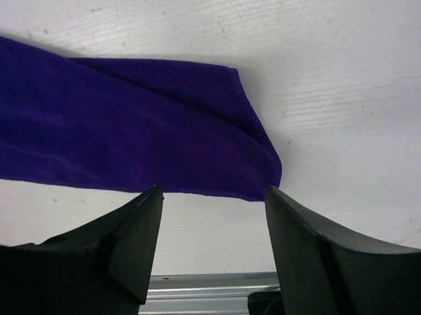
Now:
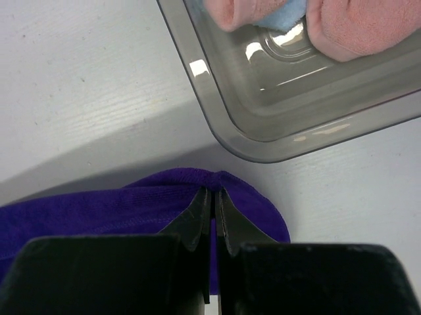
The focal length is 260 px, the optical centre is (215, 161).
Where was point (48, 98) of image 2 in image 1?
out of view
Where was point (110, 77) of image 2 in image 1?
out of view
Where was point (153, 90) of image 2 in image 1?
out of view
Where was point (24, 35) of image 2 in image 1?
out of view
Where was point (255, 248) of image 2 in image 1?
on the gripper
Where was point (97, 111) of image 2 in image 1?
out of view
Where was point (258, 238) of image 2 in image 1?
on the gripper
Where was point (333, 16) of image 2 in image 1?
out of view
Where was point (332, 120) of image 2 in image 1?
out of view
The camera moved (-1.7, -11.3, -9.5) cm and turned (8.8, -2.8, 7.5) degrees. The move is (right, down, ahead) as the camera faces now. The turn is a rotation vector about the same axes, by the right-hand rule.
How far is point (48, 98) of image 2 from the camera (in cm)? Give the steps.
In image 1: out of view, so can't triangulate
Depth by eye: about 28.4 cm
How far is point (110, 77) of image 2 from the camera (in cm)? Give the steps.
In image 1: out of view, so can't triangulate
Depth by eye: about 26.9 cm
